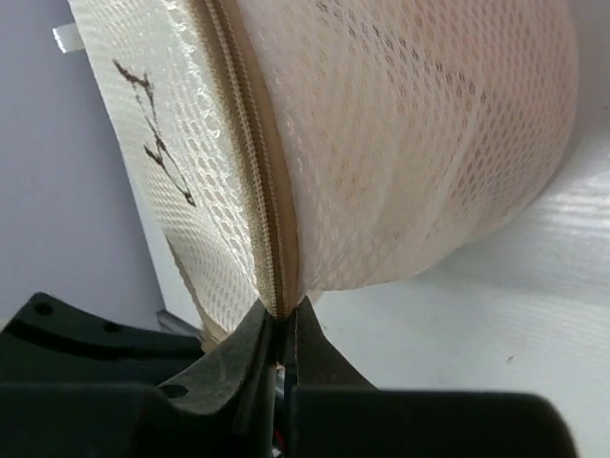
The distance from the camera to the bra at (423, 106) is 12 centimetres.
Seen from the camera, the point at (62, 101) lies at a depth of 64 centimetres.
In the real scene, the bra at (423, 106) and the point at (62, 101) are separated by 65 centimetres, point to point.
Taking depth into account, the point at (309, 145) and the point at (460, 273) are 18 centimetres apart.
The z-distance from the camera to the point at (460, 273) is 26 centimetres.
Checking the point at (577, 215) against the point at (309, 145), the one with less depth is the point at (309, 145).
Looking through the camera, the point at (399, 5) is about 12 centimetres away.
